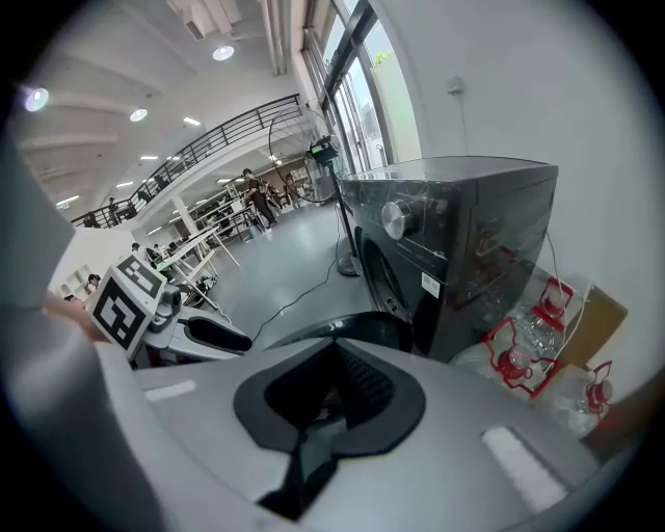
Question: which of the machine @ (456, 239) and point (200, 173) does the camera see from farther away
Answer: point (200, 173)

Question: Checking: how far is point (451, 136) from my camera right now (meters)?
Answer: 0.619 m

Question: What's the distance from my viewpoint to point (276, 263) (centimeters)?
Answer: 207.1 cm

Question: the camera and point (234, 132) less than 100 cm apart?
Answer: no

